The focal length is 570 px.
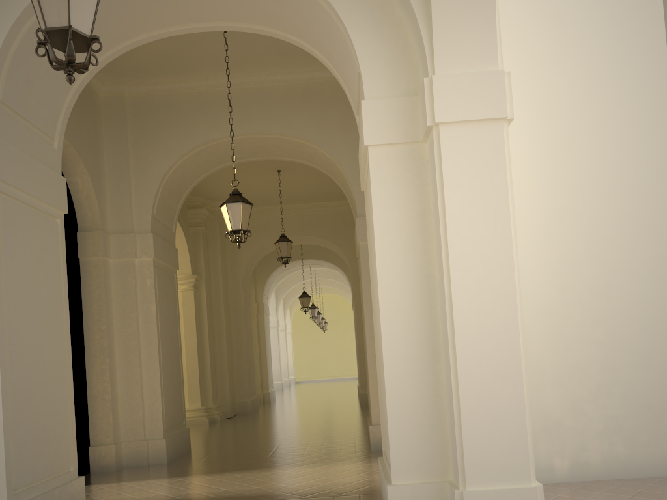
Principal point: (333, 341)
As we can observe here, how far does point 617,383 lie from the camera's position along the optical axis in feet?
21.6

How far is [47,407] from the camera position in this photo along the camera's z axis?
6171 mm

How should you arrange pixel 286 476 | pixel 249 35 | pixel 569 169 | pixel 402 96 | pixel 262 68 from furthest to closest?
1. pixel 262 68
2. pixel 249 35
3. pixel 286 476
4. pixel 569 169
5. pixel 402 96

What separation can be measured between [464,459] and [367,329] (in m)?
5.12

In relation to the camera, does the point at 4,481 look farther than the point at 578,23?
No

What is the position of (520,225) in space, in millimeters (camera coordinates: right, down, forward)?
(2192, -1351, 6677)

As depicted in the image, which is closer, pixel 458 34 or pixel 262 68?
pixel 458 34

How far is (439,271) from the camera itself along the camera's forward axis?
510 cm

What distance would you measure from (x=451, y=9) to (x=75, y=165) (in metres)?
6.60

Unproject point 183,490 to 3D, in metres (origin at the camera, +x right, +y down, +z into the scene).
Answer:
(-1.99, 1.98, 7.56)

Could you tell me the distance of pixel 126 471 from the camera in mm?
9347

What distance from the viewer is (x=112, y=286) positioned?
9832mm

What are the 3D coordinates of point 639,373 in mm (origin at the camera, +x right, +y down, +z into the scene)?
(3541, 375, 6592)

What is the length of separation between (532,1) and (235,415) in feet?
46.2

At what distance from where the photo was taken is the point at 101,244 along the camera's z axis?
9.50m

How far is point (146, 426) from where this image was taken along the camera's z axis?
32.3 ft

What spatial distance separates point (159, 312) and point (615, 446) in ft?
24.4

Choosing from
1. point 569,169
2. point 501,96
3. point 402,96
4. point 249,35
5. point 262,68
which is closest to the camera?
point 501,96

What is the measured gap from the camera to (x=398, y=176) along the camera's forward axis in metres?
5.32

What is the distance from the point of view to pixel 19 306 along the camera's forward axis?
5760 millimetres

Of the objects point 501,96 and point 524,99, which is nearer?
point 501,96

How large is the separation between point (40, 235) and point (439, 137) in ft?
14.4

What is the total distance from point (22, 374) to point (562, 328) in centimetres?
588
